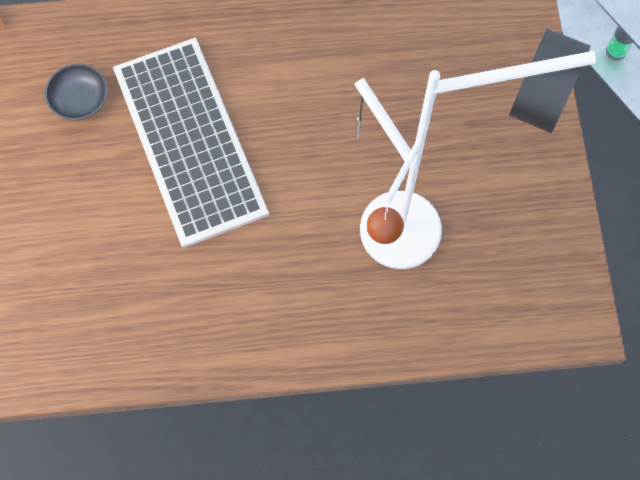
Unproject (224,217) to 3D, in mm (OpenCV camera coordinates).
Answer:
(-133, -31, 1467)

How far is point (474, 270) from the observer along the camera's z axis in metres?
1.460

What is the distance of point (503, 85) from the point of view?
155.2cm

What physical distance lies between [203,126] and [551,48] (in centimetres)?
60.9

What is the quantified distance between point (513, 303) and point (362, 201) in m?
0.255

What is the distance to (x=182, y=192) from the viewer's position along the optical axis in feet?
4.862

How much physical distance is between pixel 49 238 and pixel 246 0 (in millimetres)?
468

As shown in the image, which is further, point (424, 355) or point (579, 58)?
point (424, 355)

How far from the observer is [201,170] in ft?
4.898

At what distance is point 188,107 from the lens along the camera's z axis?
1.522m

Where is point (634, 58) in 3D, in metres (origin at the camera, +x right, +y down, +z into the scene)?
(0.762, -0.440, 2.541)

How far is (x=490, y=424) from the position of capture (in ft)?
7.431

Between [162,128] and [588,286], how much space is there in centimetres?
64.2

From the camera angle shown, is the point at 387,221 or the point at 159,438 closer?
the point at 387,221

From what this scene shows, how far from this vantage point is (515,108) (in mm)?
1077

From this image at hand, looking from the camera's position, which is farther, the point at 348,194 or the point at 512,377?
the point at 512,377

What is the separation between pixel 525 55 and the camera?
156.8 centimetres
